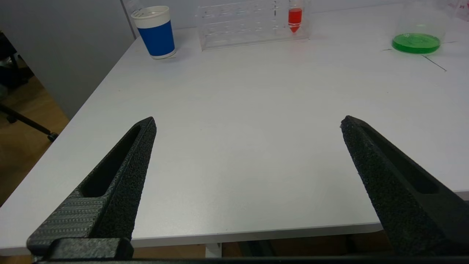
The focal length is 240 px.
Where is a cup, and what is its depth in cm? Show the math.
Location: (152, 18)
Edges: (141, 35), (172, 30)
Apparent size = √((172 - 141)² + (35 - 30)²) = 31 px
Actual size ≈ 6.6 cm
Depth = focal length × actual size / apparent size = 240 × 6.6 / 31 = 51.1 cm
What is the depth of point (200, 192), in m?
0.252
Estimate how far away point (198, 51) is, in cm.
53.9
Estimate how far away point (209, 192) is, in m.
0.250
